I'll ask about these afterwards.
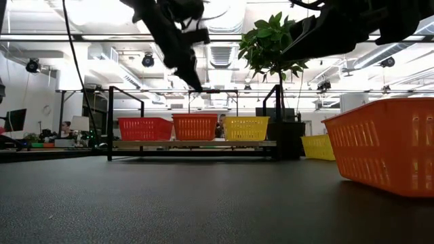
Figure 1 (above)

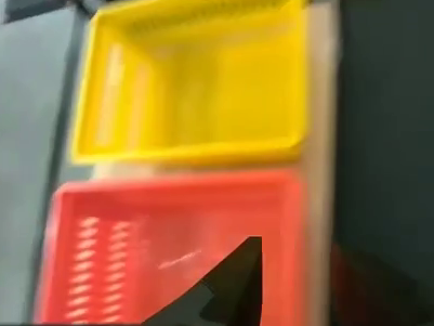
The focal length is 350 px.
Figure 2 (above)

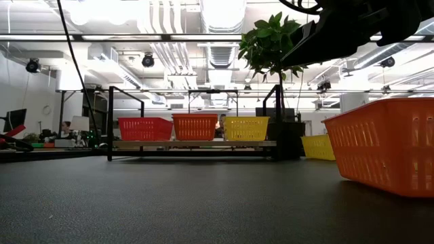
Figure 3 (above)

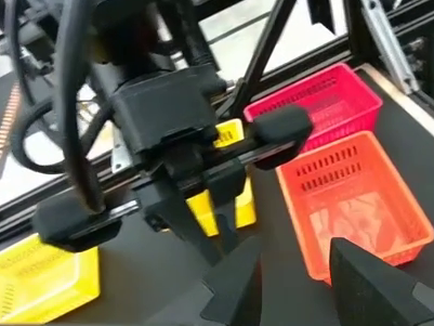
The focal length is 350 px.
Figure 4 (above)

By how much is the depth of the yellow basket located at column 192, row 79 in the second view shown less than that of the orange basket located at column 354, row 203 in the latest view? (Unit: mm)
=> 109
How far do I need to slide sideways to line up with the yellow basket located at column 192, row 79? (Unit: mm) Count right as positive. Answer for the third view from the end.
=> -71
